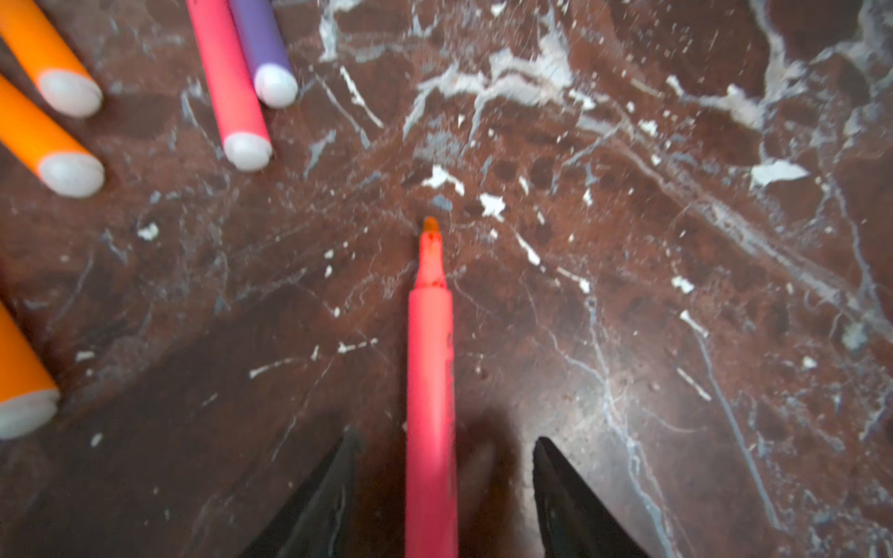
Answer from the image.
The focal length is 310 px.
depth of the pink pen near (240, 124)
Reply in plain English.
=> Looking through the camera, the pink pen near (240, 124) is about 111 mm away.
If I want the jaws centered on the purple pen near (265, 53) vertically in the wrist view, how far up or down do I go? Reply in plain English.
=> In the gripper's frame, the purple pen near (265, 53) sits relative to its pointing line, up or down, at 105 mm up.
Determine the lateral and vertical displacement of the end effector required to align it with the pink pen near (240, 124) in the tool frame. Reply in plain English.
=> To line the gripper up with the pink pen near (240, 124), it should move 71 mm to the left and 83 mm up.
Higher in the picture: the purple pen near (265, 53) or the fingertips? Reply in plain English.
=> The purple pen near (265, 53) is higher in the picture.
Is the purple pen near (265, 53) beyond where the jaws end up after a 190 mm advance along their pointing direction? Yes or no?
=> no
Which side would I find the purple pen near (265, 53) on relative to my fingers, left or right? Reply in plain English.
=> Relative to the gripper, the purple pen near (265, 53) is on the left.
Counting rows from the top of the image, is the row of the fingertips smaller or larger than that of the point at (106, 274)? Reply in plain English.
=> The row number is larger for the fingertips.
